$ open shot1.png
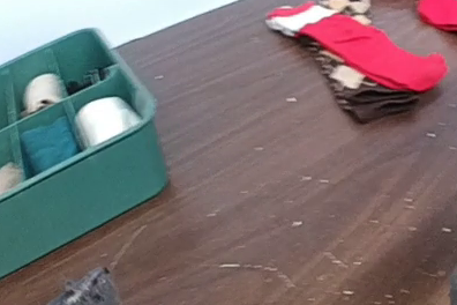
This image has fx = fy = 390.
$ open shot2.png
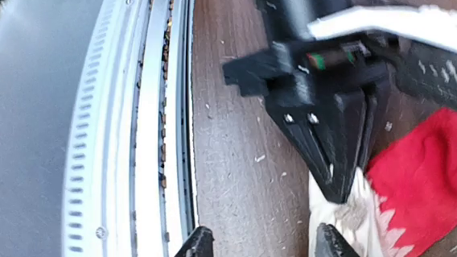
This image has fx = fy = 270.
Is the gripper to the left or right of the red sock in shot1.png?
Left
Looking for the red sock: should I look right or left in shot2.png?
Right
